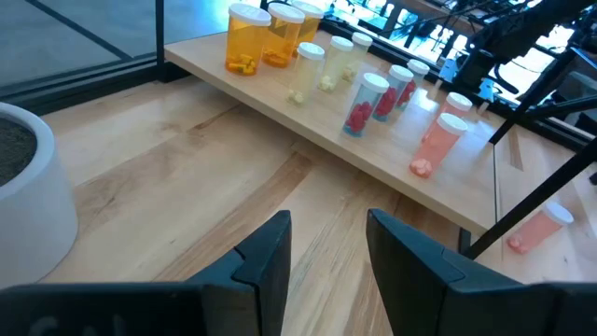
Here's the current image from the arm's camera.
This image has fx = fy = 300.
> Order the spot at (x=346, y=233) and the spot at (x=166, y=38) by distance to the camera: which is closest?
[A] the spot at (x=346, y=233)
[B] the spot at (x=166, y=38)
[A] the spot at (x=346, y=233)
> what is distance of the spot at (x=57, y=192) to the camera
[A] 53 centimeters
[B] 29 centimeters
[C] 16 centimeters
[C] 16 centimeters
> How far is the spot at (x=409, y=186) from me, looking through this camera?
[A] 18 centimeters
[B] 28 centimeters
[B] 28 centimeters
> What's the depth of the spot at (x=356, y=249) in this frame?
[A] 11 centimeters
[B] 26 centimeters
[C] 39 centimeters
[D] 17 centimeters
[B] 26 centimeters
